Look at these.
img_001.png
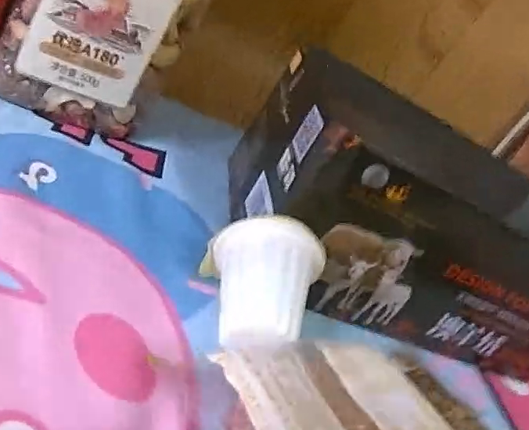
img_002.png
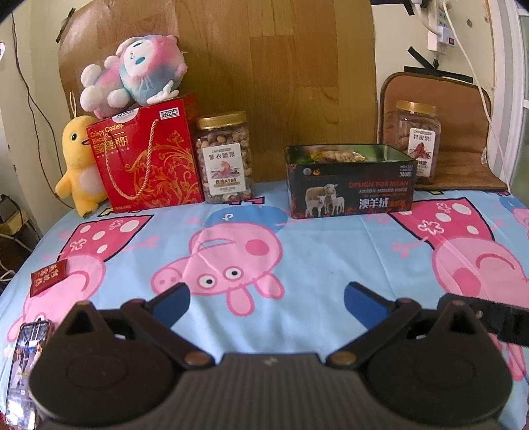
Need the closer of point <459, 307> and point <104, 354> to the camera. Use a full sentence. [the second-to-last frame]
Comparing how far point <459, 307> and point <104, 354> are from the camera, the nearer is point <104, 354>.

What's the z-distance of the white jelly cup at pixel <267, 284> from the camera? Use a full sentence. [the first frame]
The estimated depth of the white jelly cup at pixel <267, 284> from the camera is 21.3 cm.

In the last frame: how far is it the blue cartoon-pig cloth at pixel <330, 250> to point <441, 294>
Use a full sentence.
The Euclidean distance from the blue cartoon-pig cloth at pixel <330, 250> to point <441, 294> measures 14.3 cm.

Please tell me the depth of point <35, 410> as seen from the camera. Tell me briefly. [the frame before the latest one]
The distance between the lens and point <35, 410> is 15.7 cm.

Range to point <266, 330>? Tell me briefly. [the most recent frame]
Looking through the camera, point <266, 330> is about 20.9 cm away.

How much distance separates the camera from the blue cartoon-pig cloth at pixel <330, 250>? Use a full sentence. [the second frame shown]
The blue cartoon-pig cloth at pixel <330, 250> lies at roughly 29.1 cm from the camera.

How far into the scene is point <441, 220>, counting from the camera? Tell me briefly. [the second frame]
The camera depth at point <441, 220> is 31.8 cm.

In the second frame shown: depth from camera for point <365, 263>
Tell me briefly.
In camera coordinates, point <365, 263> has a depth of 26.7 cm.

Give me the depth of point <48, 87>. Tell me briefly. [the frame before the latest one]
The range from the camera to point <48, 87> is 27.2 cm.

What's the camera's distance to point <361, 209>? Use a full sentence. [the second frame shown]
From where the picture was taken, point <361, 209> is about 35.0 cm away.

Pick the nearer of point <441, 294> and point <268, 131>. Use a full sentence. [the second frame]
Out of point <441, 294> and point <268, 131>, closest to the camera is point <441, 294>.

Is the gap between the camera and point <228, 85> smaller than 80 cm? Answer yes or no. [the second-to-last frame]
yes

